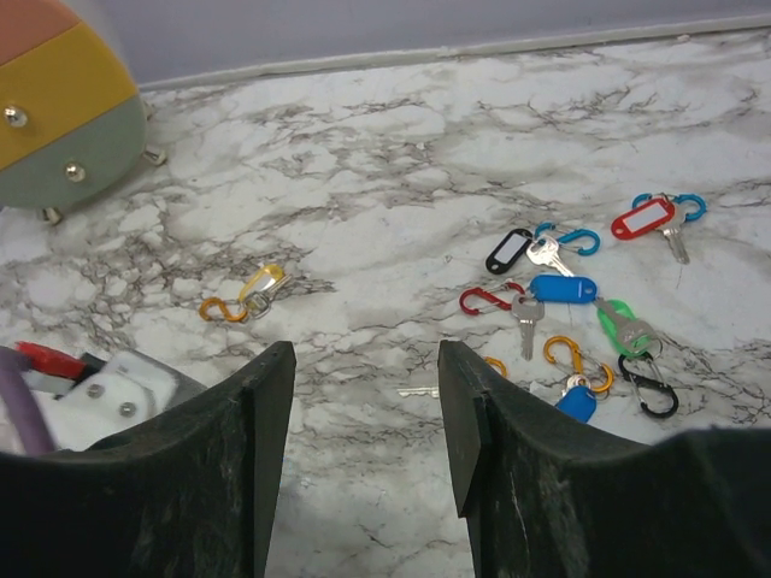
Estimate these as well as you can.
For someone facing the lens head-on, which arm, left or right, would have to reach across their body to touch the blue carabiner at (580,234)?
right
Looking from the camera, should the label 'the red tag at (657,211) is on the left of the red carabiner at (477,292)' be rejected?
yes
A scan reads the image's pixels row by row starting from the bottom. Which does it reach first, the orange carabiner at (210,301) or the red tag at (657,211)?
the orange carabiner
Would it be wrong to say the gripper is to the left of the red carabiner at (477,292) in the wrist camera image?
no
If a laser dot intended for the orange carabiner at (210,301) fell on the blue carabiner at (580,234), would the dot be off to the left or right of where it should be?
right
Should the camera pan right to bring the orange carabiner at (210,301) to the centre of the shot?
no
